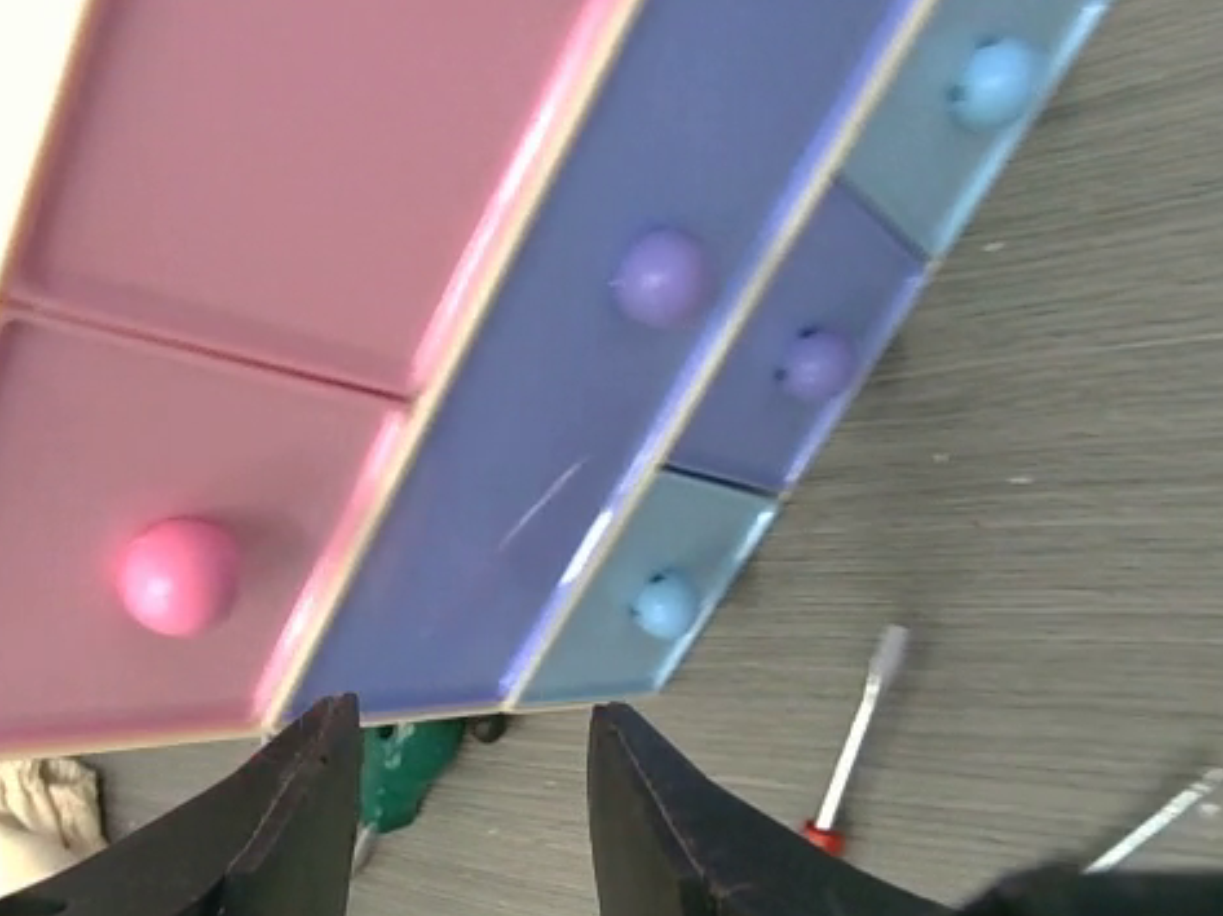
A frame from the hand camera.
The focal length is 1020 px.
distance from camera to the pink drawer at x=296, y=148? It's about 13.8 centimetres away.
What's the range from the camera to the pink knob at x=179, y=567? Its depth is about 15.8 centimetres.
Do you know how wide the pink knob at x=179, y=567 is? It's about 1.8 centimetres across.
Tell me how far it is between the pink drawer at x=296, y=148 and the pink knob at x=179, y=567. About 6.4 centimetres, straight-line.
